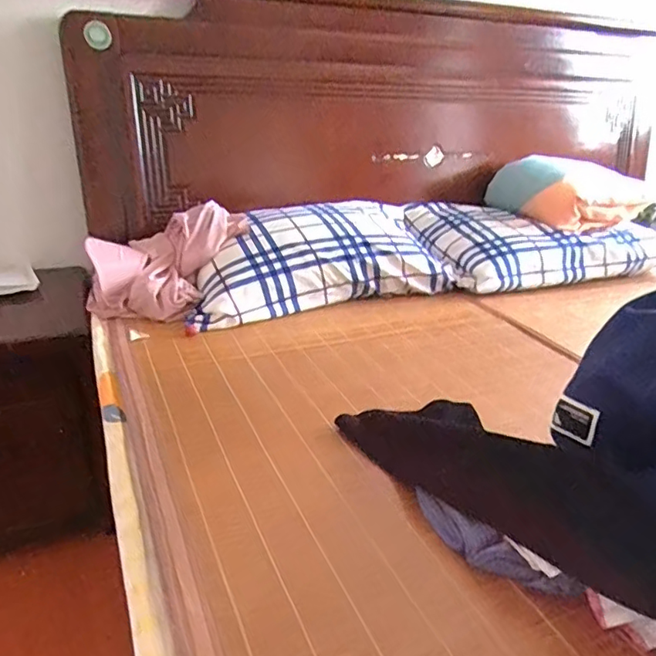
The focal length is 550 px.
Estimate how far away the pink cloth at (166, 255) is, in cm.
111.0
